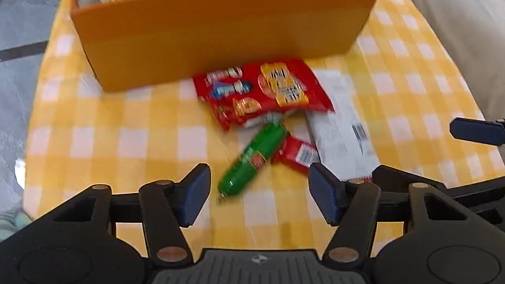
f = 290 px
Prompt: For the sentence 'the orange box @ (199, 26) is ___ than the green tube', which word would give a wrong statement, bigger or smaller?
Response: smaller

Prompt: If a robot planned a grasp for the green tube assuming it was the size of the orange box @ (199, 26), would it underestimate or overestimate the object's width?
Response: overestimate

